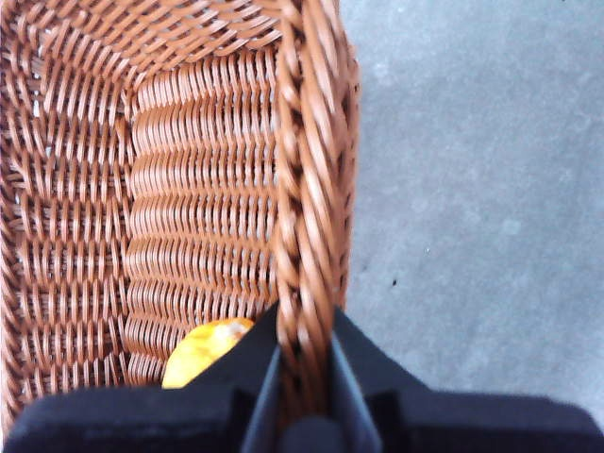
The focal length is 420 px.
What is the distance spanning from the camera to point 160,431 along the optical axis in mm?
53

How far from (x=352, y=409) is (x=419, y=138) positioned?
0.28 meters

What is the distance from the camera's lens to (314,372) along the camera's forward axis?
101 millimetres

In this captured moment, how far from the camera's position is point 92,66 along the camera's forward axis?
0.23m

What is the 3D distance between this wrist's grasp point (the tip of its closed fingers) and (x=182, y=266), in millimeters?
104

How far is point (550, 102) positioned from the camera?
0.29 m

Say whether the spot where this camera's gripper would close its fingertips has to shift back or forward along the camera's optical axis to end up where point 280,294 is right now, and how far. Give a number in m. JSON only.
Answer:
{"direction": "back", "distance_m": 0.031}

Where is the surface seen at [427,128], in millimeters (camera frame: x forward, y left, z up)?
(319, -88, 72)

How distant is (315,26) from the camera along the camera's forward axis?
3.96 inches

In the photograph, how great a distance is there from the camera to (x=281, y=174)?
0.10 meters

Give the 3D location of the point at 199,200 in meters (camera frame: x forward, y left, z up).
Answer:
(0.213, 0.055, 0.012)

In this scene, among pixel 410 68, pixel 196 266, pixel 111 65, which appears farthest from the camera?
pixel 410 68

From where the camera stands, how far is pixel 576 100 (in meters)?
0.28

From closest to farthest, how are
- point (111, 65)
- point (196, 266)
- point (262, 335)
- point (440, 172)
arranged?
point (262, 335), point (196, 266), point (111, 65), point (440, 172)

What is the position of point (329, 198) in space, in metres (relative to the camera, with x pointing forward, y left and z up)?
(0.102, -0.005, 0.006)

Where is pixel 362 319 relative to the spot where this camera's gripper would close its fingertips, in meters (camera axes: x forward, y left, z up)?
(0.168, -0.038, -0.041)

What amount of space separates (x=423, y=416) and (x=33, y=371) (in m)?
0.23

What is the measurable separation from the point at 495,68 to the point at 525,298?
0.546 ft

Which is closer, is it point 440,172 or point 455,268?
point 455,268

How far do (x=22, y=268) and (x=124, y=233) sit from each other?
52 mm

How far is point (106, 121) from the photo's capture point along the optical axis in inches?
9.63

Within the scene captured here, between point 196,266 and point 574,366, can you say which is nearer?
point 196,266

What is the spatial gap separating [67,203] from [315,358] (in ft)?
0.63

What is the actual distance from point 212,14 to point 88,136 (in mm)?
109

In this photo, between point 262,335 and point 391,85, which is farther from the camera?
point 391,85

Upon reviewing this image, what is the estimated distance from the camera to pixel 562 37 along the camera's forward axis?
300 millimetres

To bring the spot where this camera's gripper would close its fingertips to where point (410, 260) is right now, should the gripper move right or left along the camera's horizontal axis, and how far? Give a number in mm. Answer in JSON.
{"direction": "right", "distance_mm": 71}
